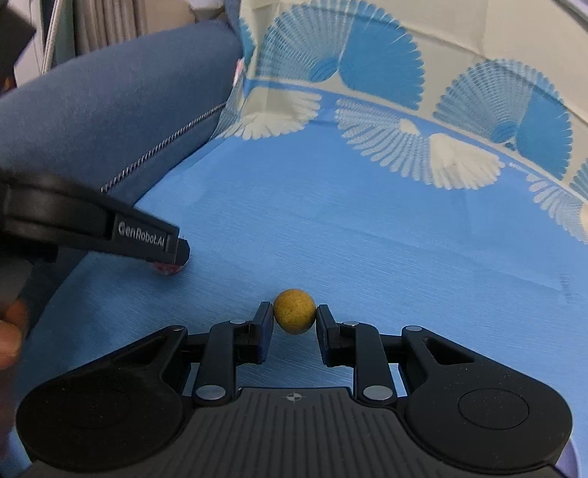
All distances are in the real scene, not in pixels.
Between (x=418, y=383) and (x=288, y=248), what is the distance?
17.8cm

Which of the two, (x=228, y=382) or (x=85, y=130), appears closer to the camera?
(x=228, y=382)

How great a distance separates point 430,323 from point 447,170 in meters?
0.229

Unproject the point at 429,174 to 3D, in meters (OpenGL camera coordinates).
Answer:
(0.171, 0.082, -0.322)

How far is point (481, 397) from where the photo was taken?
1.83 inches

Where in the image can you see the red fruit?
(167,269)

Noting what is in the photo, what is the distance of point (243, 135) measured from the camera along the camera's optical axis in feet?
1.240

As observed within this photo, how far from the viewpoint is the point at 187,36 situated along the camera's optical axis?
0.312m

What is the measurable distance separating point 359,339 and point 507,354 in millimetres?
178

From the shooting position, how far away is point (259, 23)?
1.189 ft

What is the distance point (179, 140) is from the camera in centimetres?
32.2

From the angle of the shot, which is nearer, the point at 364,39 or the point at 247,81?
the point at 364,39

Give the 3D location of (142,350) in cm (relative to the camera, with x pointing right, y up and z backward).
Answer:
(-4.7, -3.4, -7.4)

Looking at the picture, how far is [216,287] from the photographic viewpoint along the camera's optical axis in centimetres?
20.6

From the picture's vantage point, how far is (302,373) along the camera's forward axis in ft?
0.540

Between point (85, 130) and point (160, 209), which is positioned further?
point (160, 209)

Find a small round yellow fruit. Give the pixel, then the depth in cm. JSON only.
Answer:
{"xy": [294, 310], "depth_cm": 13.3}

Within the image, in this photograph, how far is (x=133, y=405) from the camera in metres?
0.047

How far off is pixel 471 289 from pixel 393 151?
21.8 cm
